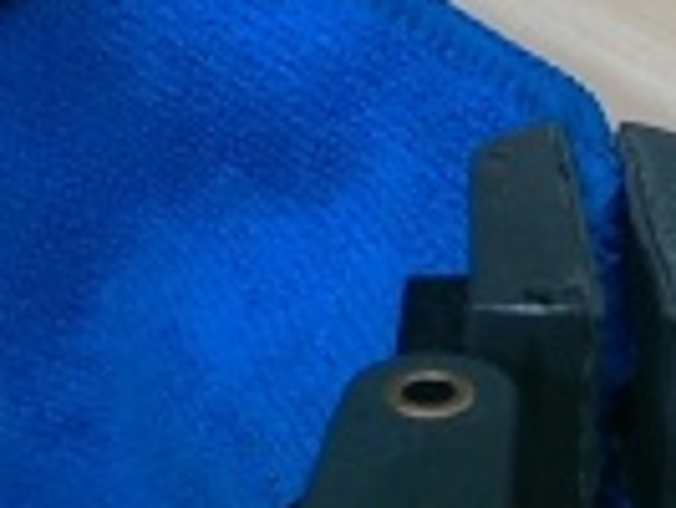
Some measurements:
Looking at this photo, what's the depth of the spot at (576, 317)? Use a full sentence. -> Along the camera's viewing axis, the spot at (576, 317) is 7.3 centimetres out.
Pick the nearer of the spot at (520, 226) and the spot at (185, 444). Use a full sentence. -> The nearer to the camera, of the spot at (520, 226) and the spot at (185, 444), is the spot at (520, 226).
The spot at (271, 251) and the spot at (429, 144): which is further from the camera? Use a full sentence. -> Of the spot at (271, 251) and the spot at (429, 144), the more remote from the camera is the spot at (271, 251).
